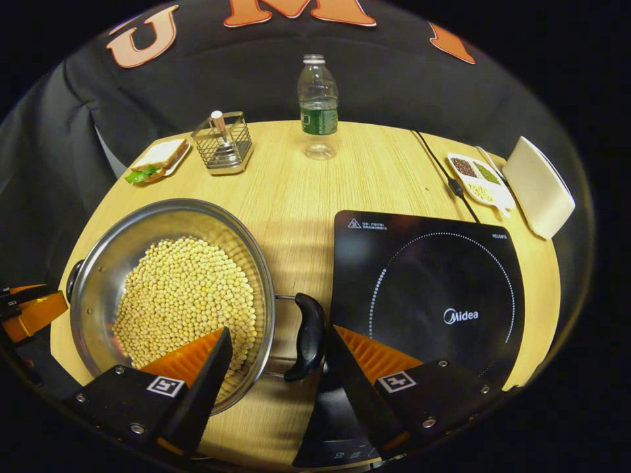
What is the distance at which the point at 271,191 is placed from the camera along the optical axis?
30.7 centimetres

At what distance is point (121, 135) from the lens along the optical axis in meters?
0.415

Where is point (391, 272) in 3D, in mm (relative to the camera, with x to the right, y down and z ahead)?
(72, 37, 188)

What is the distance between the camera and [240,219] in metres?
0.278

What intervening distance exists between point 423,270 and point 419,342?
0.256 ft

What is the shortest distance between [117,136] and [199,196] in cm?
60.7

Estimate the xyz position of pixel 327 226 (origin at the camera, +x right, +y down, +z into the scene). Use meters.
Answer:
(0.015, -0.014, 0.272)

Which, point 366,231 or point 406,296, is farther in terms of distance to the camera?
point 366,231

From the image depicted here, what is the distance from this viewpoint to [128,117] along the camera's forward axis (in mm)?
364

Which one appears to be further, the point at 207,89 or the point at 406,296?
the point at 207,89

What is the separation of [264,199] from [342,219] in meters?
0.134

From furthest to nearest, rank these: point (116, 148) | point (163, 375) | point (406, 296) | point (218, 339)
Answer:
1. point (116, 148)
2. point (406, 296)
3. point (218, 339)
4. point (163, 375)

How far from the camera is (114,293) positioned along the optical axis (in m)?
0.170

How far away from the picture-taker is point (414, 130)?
1.457 feet

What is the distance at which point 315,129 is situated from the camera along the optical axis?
301 mm

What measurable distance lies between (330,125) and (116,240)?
36.7 cm

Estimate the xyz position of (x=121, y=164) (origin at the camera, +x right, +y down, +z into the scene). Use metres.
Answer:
(-0.725, -0.334, 0.511)

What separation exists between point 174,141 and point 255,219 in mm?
342

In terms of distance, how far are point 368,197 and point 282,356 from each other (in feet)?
0.849

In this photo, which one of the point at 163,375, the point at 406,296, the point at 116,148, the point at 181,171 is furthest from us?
the point at 116,148

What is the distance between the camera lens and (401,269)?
0.622 ft

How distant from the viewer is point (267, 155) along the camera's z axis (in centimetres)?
36.5

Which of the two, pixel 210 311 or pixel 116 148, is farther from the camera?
pixel 116 148
